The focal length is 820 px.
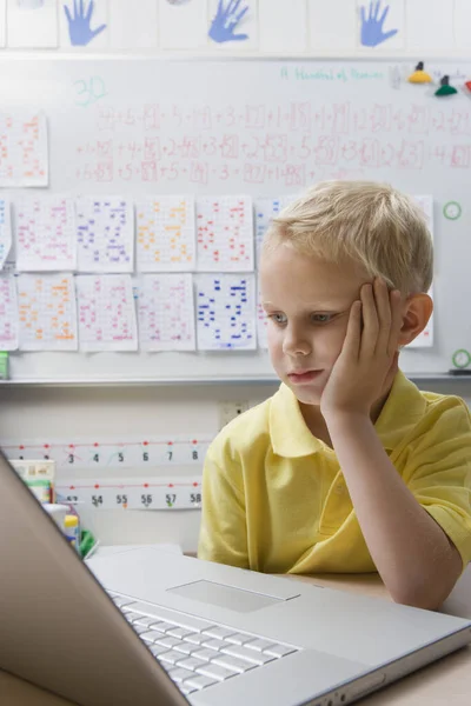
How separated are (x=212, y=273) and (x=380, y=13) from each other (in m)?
0.91

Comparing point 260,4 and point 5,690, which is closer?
point 5,690

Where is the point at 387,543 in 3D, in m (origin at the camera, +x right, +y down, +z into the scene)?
(0.15, 0.18, 0.80)

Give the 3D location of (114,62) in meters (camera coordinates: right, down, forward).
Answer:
(-0.34, -0.82, 2.33)

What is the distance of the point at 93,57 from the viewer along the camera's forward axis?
2326 millimetres

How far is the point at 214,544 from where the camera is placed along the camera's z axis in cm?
103

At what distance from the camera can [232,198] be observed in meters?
2.36

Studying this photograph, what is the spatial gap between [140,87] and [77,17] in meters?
0.26

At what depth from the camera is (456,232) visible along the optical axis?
7.93 ft

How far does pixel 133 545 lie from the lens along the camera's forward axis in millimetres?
2330

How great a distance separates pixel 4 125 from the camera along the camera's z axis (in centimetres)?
234

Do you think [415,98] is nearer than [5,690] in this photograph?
No

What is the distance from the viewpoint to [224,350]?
7.75 feet

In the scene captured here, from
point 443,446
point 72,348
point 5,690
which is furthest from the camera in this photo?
point 72,348

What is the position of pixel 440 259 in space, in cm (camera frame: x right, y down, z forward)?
(60, -27, 241)

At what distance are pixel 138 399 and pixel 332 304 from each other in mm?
1466

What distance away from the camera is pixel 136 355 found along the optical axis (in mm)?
2338

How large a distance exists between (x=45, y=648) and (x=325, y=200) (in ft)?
2.38

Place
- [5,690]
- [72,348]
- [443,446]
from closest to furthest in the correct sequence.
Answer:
1. [5,690]
2. [443,446]
3. [72,348]

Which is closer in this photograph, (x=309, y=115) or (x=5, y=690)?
(x=5, y=690)

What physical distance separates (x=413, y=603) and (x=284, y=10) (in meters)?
2.02

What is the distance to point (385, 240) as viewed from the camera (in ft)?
3.29

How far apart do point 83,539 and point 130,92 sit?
1.27 meters
